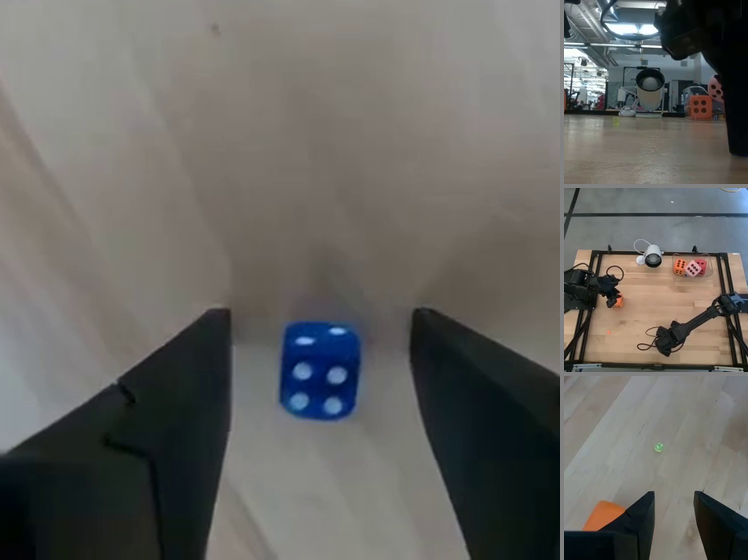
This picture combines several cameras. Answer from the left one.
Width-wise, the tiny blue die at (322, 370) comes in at 1.4 centimetres.
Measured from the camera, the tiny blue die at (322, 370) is 10.6 centimetres away.
